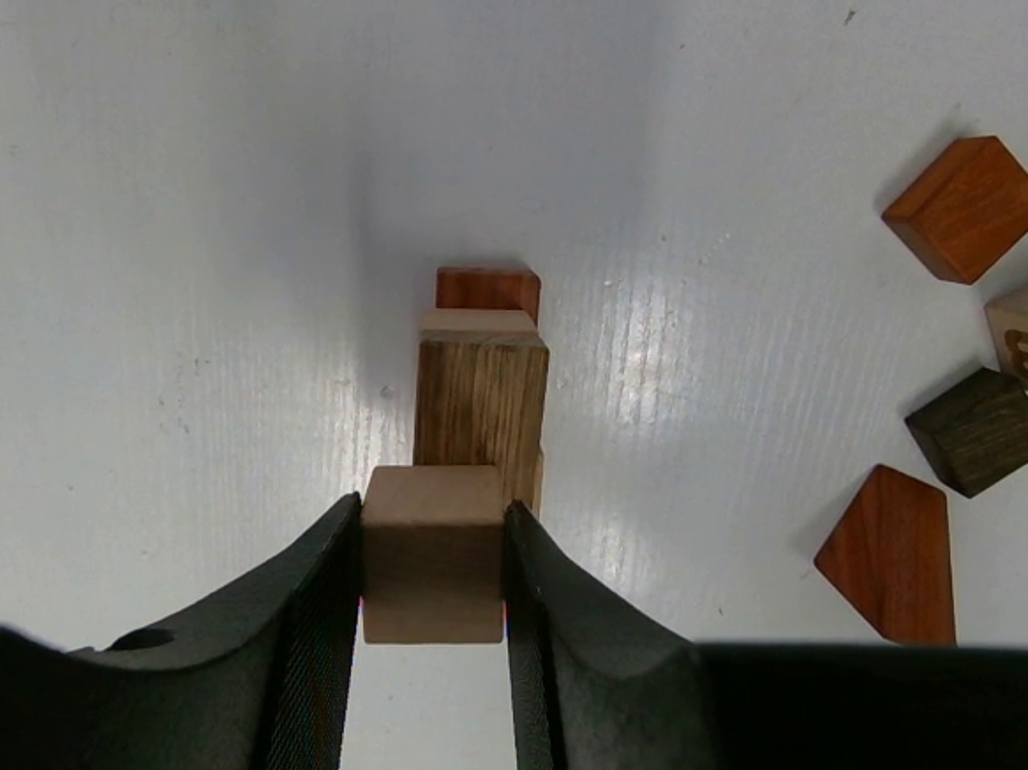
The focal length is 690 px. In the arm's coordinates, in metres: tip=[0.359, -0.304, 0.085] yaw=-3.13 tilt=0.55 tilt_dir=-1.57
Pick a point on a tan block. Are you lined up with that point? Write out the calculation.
Tan block: at (432, 571)
Going straight down, the gripper lands at: (433, 509)
Error right in the picture ≈ 0.000 m
Error up in the picture ≈ -0.008 m
Picture right, in the arm's axes = (cos(yaw), sin(yaw)) = (cos(-3.13), sin(-3.13)) = (-1.000, -0.012)
Picture up, in the arm's axes = (-sin(yaw), cos(yaw)) = (0.012, -1.000)
Move = error right · picture right + error up · picture up = 0.000 · (-1.000, -0.012) + (-0.008) · (0.012, -1.000) = (0.000, 0.008) m
Goal = tip + move = (0.359, -0.304) + (0.000, 0.008) = (0.359, -0.296) m
Length of the move = √(0.000² + 0.008²) = 0.008 m
Lined up (within 0.02 m)? 0.008 < 0.02, so yes
